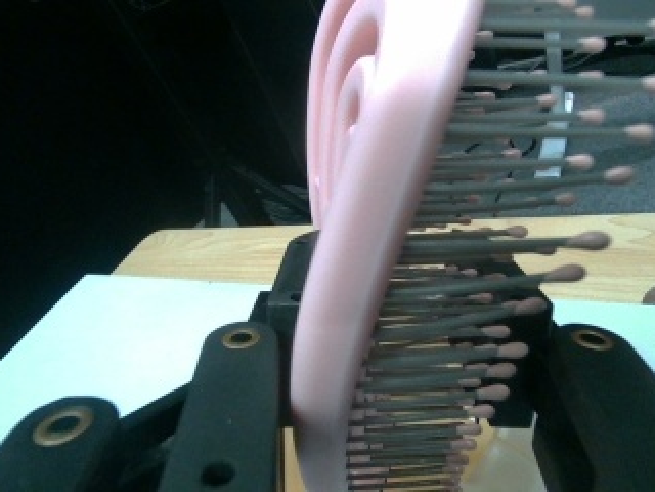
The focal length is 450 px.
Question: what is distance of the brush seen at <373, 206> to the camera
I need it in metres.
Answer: Looks like 0.052 metres.

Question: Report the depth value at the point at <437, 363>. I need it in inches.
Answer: Roughly 2.9 inches from the viewpoint.

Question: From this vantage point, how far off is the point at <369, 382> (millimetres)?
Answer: Looks like 73 millimetres.

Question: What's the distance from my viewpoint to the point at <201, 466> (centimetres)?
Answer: The point at <201, 466> sits about 5.0 centimetres away.

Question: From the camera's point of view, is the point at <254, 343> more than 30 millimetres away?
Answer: yep

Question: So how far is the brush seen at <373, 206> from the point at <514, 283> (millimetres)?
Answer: Roughly 32 millimetres.

